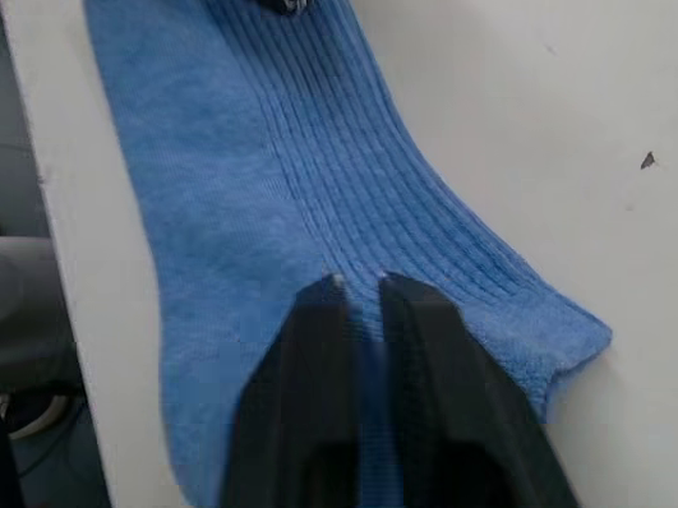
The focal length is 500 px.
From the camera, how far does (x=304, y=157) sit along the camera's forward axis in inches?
5.27

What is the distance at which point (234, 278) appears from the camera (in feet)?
0.38

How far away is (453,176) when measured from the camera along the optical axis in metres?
0.13

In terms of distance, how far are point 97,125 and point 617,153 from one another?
0.497 ft

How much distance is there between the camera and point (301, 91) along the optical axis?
0.476 feet

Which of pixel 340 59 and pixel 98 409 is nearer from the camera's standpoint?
pixel 98 409

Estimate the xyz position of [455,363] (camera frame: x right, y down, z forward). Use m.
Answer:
(0.016, 0.015, 0.068)

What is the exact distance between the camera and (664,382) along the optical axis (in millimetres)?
110

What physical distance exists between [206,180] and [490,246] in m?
0.07

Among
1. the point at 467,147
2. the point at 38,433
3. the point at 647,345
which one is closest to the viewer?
the point at 647,345

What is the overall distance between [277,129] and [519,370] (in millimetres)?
87

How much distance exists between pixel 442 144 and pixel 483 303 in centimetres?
4.8

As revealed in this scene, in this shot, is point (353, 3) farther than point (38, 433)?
No

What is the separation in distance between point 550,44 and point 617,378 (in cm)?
10.4

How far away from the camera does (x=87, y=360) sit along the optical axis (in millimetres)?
120

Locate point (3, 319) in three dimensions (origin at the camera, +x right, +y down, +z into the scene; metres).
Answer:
(-0.187, 0.037, 0.269)

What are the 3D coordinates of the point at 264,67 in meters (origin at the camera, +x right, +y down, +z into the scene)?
(-0.023, -0.057, 0.149)

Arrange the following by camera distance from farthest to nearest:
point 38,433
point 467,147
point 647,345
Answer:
point 38,433 > point 467,147 > point 647,345

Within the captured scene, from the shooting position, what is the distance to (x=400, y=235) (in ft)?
0.40

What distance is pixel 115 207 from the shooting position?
136mm

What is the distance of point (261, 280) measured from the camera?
11.4cm

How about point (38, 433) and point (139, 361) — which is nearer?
point (139, 361)
